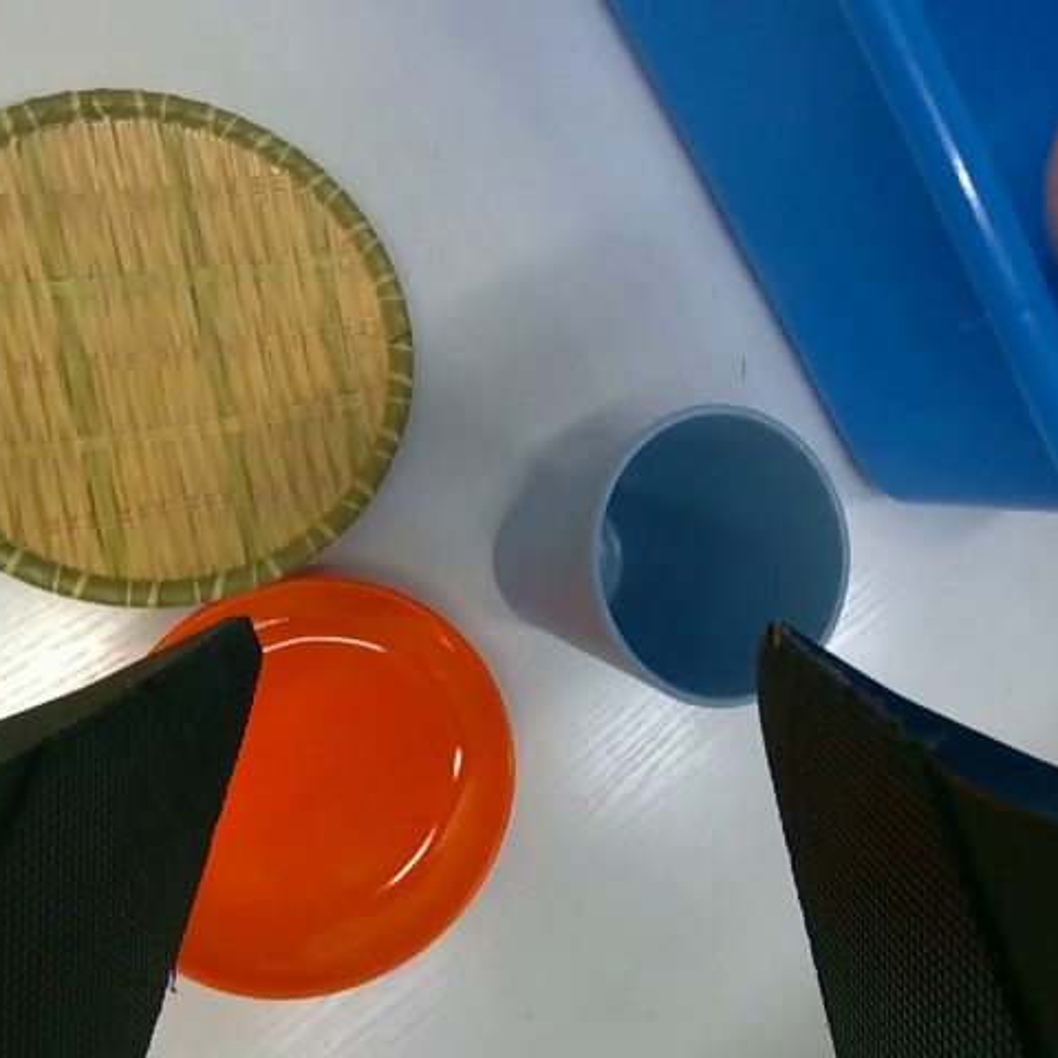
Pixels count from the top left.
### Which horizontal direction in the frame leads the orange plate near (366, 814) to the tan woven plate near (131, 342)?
Left

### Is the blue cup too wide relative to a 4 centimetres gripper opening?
Yes

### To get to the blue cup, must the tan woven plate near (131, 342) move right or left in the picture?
Right

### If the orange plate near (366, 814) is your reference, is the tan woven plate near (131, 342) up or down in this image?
Up

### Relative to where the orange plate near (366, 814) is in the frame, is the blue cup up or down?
Up

